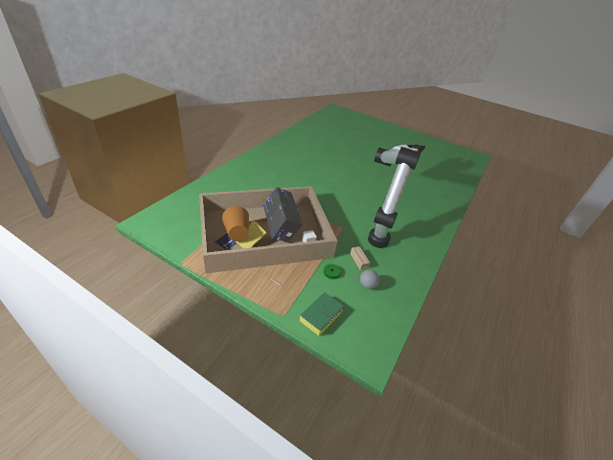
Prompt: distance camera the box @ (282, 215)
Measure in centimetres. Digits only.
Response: 109.5

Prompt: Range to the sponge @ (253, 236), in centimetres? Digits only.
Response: 109.6

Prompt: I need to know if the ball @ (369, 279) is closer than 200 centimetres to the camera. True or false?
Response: True.

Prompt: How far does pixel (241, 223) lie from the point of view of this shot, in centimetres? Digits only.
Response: 104.5

